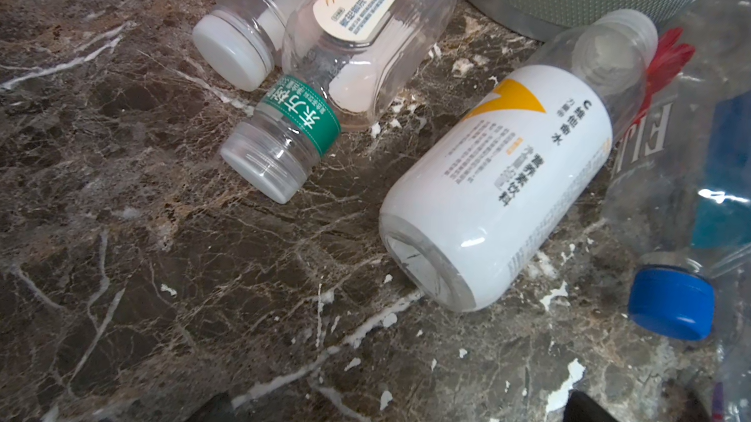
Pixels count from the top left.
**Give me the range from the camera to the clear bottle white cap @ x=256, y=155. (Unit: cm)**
15.5 cm

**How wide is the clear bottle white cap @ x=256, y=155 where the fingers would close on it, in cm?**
2.2 cm

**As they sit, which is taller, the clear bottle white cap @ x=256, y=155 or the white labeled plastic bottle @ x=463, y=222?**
The white labeled plastic bottle

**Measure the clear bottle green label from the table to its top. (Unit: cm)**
4.9 cm

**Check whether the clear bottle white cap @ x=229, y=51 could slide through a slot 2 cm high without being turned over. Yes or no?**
No

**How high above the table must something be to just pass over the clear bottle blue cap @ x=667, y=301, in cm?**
4.7 cm

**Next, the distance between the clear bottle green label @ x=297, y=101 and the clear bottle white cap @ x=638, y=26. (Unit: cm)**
19.1 cm

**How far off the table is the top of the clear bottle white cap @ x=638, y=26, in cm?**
4.9 cm

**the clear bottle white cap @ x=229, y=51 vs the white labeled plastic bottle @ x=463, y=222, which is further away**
The clear bottle white cap

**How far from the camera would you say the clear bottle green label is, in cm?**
16.2 cm

